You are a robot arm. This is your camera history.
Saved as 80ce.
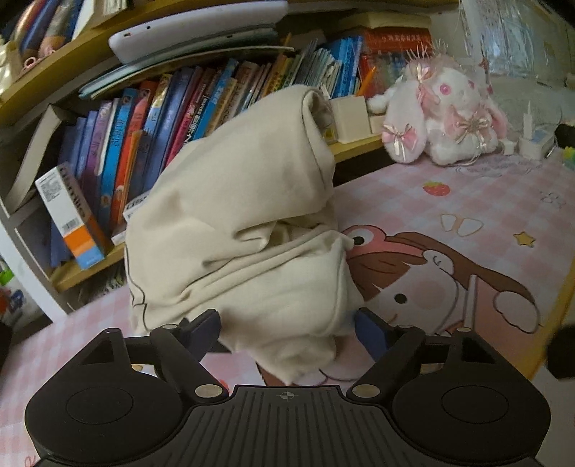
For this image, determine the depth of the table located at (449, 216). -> 0.254 metres
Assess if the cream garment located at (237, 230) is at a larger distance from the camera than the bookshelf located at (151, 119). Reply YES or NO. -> NO
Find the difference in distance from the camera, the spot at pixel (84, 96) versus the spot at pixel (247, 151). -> 0.098 metres
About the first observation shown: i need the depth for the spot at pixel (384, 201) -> 0.310 metres
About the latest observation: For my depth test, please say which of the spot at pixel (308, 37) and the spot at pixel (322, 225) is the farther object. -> The spot at pixel (308, 37)
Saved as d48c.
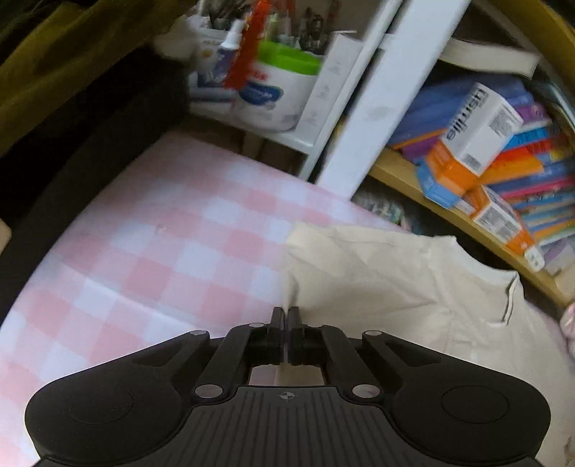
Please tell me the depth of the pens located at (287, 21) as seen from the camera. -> 0.293 metres
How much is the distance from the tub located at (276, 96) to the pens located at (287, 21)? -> 0.169 metres
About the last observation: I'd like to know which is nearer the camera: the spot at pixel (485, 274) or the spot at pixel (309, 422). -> The spot at pixel (309, 422)
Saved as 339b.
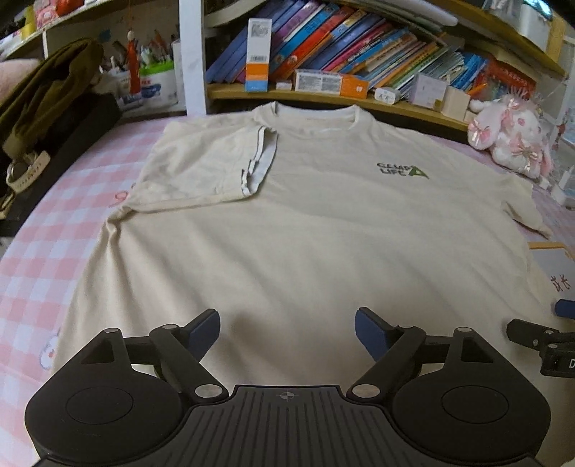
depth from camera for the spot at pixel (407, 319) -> 0.182 metres
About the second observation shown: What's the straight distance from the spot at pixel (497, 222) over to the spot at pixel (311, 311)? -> 0.292 metres
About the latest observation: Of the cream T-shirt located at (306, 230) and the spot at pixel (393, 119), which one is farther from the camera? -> The spot at pixel (393, 119)
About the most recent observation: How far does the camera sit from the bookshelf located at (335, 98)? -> 0.450 metres
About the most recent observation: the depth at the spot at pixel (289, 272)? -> 0.206 metres
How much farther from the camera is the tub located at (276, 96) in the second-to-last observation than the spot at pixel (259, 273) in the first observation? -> 0.097 metres
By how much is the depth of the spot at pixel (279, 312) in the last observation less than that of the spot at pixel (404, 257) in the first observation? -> 0.044 metres
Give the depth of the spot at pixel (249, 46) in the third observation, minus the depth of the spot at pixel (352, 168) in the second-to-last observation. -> 0.115 metres
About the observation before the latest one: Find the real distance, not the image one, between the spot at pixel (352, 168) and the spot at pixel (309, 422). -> 0.239 metres
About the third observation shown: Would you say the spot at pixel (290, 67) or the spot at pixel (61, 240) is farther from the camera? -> The spot at pixel (290, 67)
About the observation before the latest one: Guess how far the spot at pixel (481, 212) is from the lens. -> 0.274 metres
